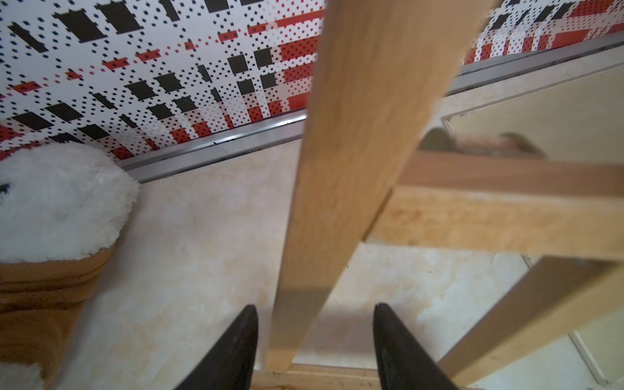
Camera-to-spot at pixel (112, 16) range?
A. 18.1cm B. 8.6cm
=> A. 18.1cm
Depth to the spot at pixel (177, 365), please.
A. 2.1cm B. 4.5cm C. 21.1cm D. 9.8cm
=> C. 21.1cm
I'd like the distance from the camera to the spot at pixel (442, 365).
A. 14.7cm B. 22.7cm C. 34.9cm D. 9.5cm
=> A. 14.7cm
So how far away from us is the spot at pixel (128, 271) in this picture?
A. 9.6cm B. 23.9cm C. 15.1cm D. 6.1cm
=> B. 23.9cm
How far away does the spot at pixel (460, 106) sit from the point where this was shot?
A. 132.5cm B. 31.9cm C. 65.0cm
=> B. 31.9cm
